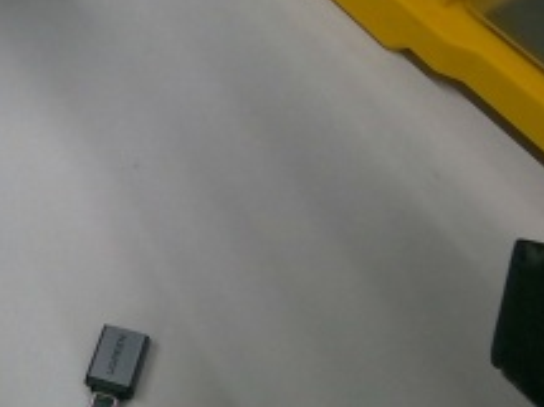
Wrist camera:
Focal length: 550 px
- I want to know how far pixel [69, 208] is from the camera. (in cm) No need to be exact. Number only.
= 19
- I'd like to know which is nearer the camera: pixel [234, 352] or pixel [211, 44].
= pixel [234, 352]
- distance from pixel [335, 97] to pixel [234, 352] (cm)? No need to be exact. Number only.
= 11
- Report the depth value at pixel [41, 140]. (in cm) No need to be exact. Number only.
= 20
